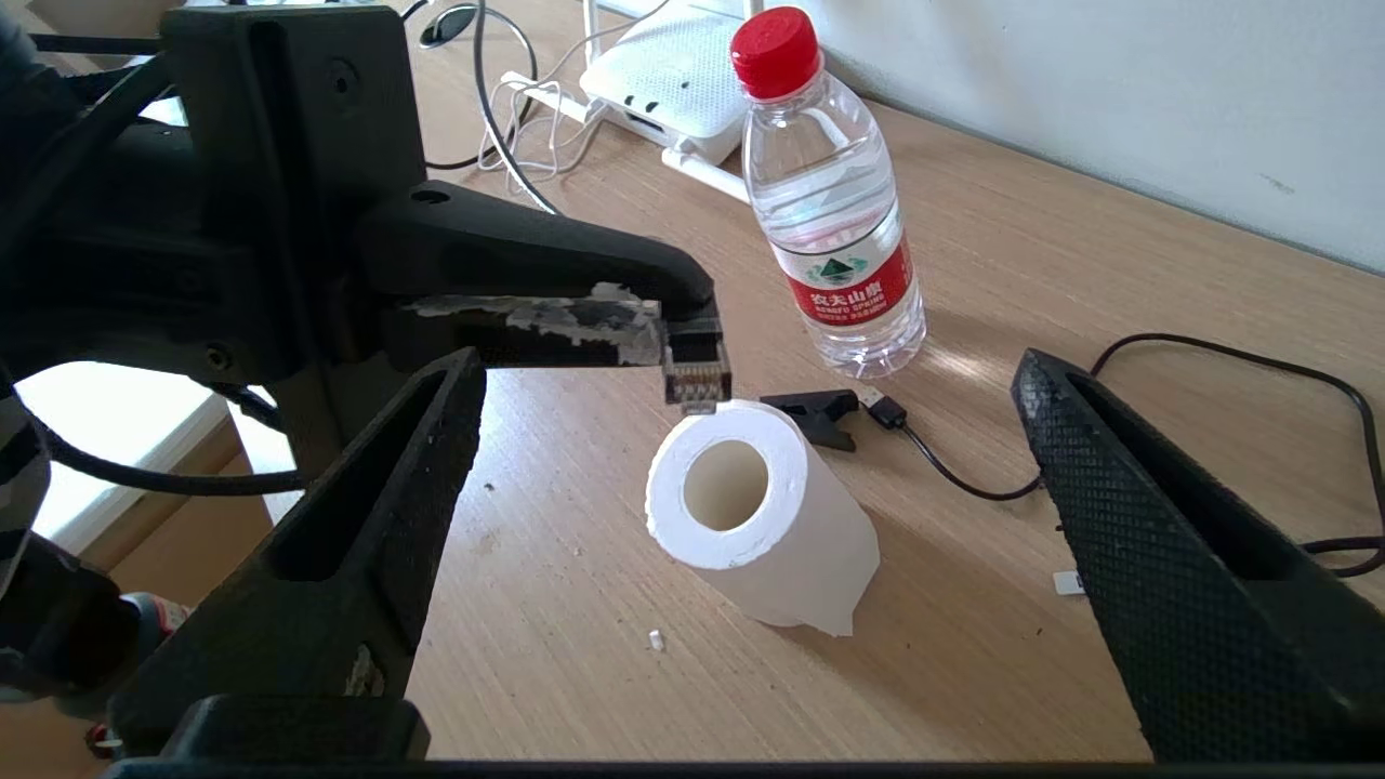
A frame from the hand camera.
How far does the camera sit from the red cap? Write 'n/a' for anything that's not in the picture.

276 mm.

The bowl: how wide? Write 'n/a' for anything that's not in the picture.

n/a

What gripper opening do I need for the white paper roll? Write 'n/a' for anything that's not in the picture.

72 mm.

